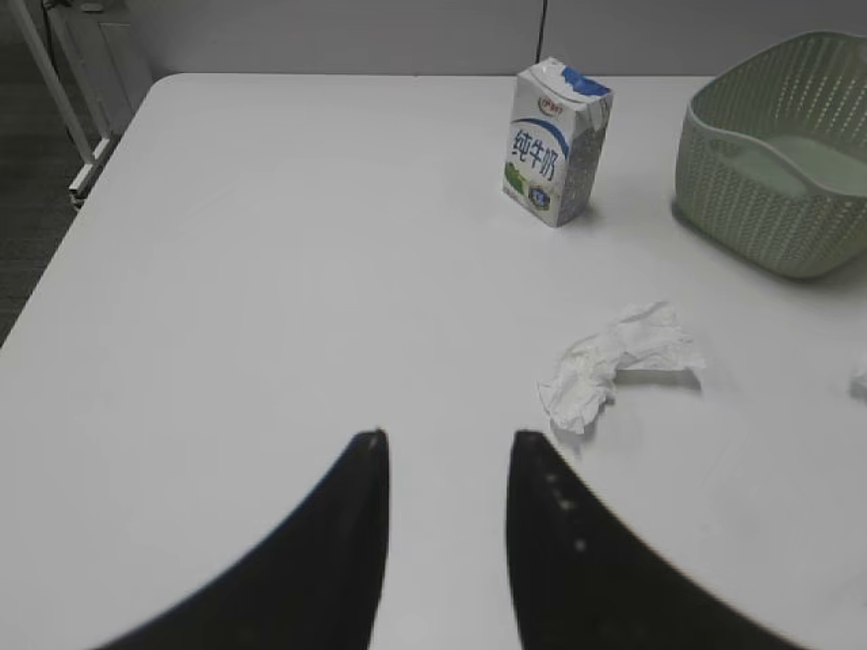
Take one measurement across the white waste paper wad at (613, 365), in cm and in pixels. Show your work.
Physical size ≈ 10.5 cm
Edges: (543, 404), (680, 329)
Size in pixels = √((680 − 543)² + (404 − 329)²) = 156 px
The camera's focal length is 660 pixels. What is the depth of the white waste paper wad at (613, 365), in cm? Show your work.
Depth = focal length × physical size / size in pixels = 660 × 10.5 / 156 = 44.4 cm
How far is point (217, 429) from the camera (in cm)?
40.9
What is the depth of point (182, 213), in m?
0.547
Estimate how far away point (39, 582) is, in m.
0.347
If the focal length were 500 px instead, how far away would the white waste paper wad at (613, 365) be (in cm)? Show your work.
Depth = focal length × physical size / size in pixels = 500 × 10.5 / 156 = 33.7 cm
